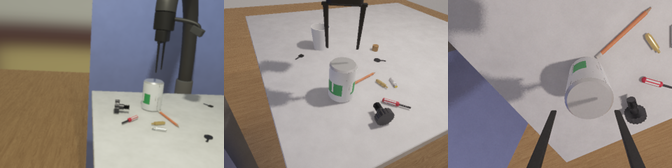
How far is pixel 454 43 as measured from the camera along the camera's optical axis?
31.7cm

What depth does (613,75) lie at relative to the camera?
29.7cm

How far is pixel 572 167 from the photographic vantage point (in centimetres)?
193.5

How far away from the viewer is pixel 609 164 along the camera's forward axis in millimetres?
1837

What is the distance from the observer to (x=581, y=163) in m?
1.886

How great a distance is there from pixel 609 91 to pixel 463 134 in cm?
58.1

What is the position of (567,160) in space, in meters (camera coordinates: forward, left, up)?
(0.439, -0.026, -0.230)

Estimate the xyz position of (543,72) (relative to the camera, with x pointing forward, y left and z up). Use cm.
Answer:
(31.8, 3.1, 2.4)

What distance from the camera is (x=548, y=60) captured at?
30.4cm

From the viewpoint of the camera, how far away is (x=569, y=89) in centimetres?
20.4

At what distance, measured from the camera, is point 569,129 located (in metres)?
0.383

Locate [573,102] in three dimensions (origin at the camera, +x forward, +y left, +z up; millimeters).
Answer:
(211, -23, -26)

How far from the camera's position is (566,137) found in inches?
15.61
